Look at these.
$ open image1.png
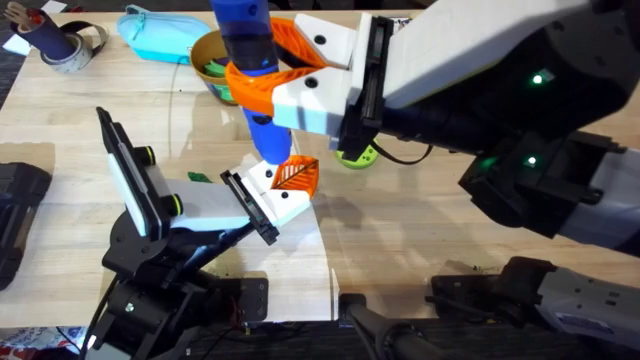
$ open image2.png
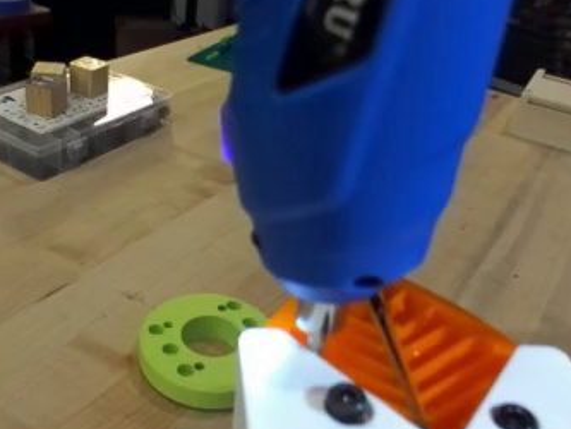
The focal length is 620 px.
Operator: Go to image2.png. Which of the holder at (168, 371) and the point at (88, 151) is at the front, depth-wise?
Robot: The holder at (168, 371)
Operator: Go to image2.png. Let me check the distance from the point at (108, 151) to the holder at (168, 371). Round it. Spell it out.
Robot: Thirty-two centimetres
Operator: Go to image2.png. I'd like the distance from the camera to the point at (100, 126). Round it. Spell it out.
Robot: Fifty-nine centimetres
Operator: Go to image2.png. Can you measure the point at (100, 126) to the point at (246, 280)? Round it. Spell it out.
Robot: Twenty-four centimetres
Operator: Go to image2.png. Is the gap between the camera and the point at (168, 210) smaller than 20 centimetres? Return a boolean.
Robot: False
